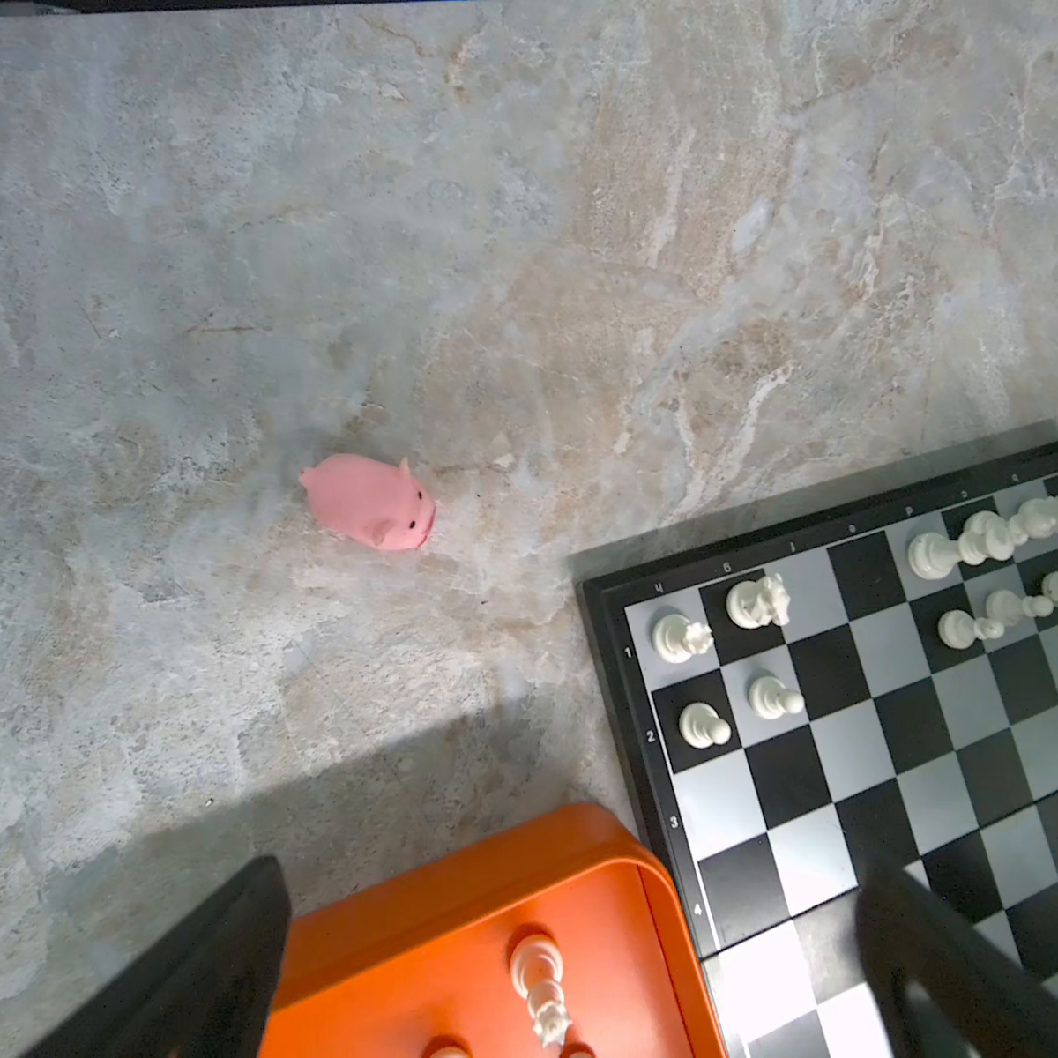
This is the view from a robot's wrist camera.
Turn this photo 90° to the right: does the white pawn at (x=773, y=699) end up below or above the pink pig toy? below
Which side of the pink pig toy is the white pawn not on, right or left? left
